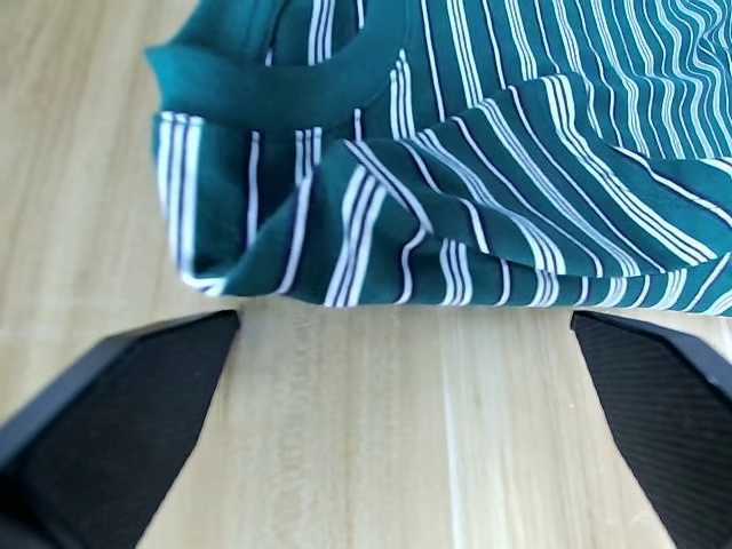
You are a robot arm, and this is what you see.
What's the camera depth reading for the point at <509, 520>?
=> Approx. 11.6 centimetres
I need to know which of the point at <494, 414> and the point at <357, 526> is farther from the camera.
=> The point at <494, 414>
Estimate the distance between the camera and the point at <658, 142>.
=> Approx. 17.9 centimetres
please estimate depth for the point at <445, 418>
=> Approx. 12.0 centimetres
